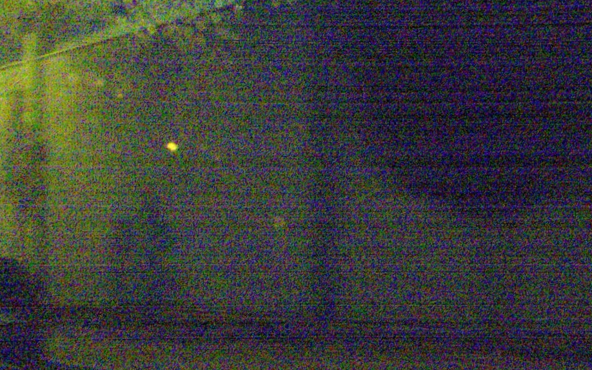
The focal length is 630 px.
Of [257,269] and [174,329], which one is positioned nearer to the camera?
[174,329]

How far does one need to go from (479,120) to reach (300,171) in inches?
180

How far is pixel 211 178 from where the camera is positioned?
13.0 m

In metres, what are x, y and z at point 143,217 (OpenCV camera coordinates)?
(-3.25, 0.71, 14.18)

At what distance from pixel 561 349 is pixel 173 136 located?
899 centimetres

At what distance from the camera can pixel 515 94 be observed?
6727 mm

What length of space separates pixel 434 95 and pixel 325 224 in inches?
182

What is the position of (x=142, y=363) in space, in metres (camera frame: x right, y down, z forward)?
(-1.97, 2.24, 8.37)

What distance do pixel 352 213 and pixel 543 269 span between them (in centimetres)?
342

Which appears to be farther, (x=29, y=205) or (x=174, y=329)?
(x=29, y=205)

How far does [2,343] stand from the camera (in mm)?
7811

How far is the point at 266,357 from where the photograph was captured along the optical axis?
841 cm

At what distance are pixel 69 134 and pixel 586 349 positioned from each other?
1261 centimetres

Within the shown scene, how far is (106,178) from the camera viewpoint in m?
15.0

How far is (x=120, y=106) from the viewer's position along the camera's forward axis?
1482 cm

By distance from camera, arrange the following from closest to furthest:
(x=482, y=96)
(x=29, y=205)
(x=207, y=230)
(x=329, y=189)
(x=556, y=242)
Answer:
(x=482, y=96), (x=556, y=242), (x=329, y=189), (x=207, y=230), (x=29, y=205)

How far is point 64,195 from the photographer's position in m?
16.0

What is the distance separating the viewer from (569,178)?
27.1ft

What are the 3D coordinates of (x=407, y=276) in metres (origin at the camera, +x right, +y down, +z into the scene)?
(1.83, 1.44, 10.18)

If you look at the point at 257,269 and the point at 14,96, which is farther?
the point at 14,96

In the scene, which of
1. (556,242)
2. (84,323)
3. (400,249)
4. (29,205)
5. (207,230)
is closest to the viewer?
(556,242)

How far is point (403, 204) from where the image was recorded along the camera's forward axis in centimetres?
1032

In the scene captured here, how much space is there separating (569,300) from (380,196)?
349 centimetres
